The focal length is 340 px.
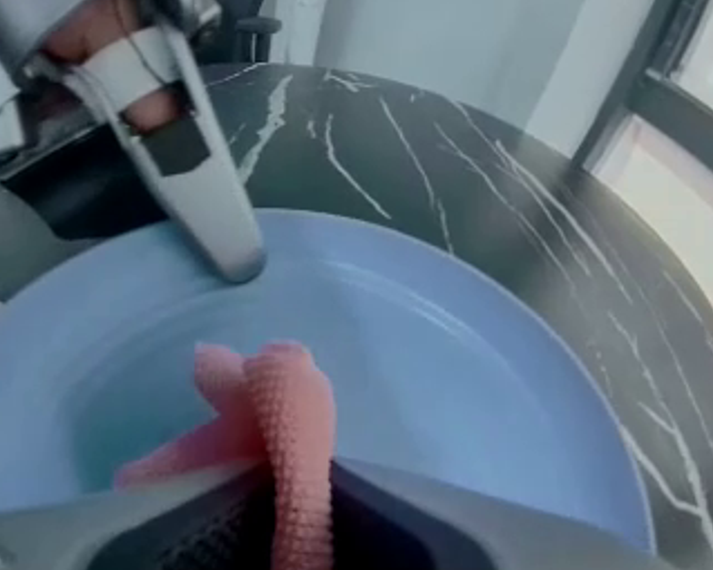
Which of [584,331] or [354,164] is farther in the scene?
[354,164]

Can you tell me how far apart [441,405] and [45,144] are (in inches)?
8.07

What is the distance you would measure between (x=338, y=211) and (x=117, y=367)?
17.0 cm

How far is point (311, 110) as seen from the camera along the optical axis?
360mm

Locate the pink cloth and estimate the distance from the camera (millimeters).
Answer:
(284,445), 84 millimeters

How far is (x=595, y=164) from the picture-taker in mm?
727

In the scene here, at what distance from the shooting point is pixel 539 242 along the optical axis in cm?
28.6

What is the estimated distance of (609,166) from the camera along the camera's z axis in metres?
0.730

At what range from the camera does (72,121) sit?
100 mm

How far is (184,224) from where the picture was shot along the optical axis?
112 millimetres

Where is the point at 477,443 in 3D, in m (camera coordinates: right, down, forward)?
(0.053, 0.068, 0.137)

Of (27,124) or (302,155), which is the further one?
(302,155)

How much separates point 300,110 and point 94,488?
15.06 inches

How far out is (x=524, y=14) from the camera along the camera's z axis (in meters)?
0.514

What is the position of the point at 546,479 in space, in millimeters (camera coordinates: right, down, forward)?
(83, 82, 127)

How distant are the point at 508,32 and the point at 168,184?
0.742 metres

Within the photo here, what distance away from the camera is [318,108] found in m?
0.371

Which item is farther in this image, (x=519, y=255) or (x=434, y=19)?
(x=434, y=19)
